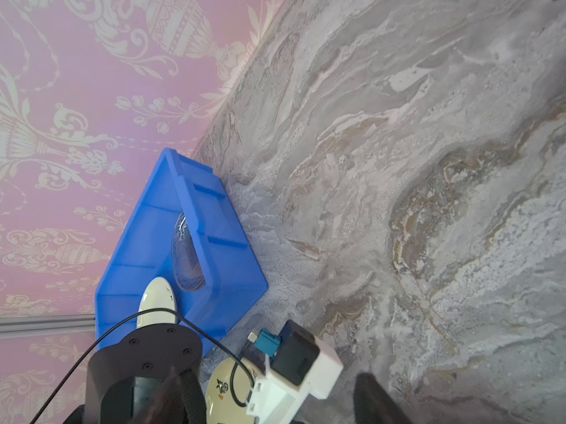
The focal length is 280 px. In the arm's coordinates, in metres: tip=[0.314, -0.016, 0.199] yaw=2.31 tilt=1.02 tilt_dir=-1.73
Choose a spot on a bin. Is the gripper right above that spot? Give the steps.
Bin: at (211, 230)
Going straight down, the gripper lands at: (432, 343)
Offset right in the picture ≈ -0.211 m
Offset up in the picture ≈ 0.117 m
Picture right, in the arm's axes = (cos(yaw), sin(yaw)) = (cos(2.31), sin(2.31)) = (-0.674, 0.739)
Picture up, in the arm's axes = (-sin(yaw), cos(yaw)) = (-0.739, -0.674)
Move = offset right · picture right + offset up · picture up = -0.211 · (-0.674, 0.739) + 0.117 · (-0.739, -0.674) = (0.056, -0.235) m
Goal = tip + move = (0.314, -0.016) + (0.056, -0.235) = (0.370, -0.251) m
Distance to move = √(0.056² + (-0.235)²) = 0.242 m
Lined up (within 0.02 m)? 0.242 ≥ 0.02, so no
